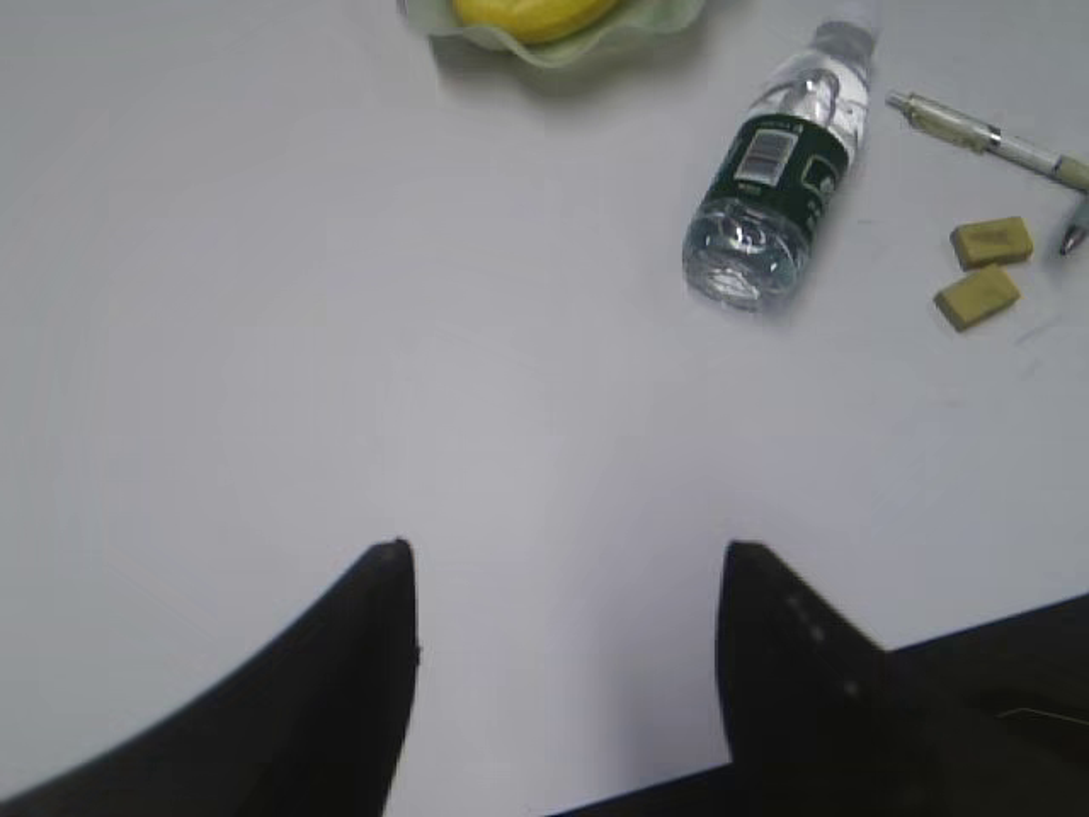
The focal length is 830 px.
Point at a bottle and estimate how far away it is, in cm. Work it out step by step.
Pixel: (800, 137)
Endpoints: (743, 128), (843, 173)
Apparent span = sqrt((843 - 743)^2 + (173 - 128)^2) = 110 px
Physical span: about 5.3 cm
Depth = focal length * physical span / apparent span = 830 * 5.3 / 110 = 40.0 cm
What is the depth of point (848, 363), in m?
0.414
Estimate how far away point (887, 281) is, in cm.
42.9
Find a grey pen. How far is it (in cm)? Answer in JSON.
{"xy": [1079, 225], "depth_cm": 39.9}
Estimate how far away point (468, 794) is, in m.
0.358
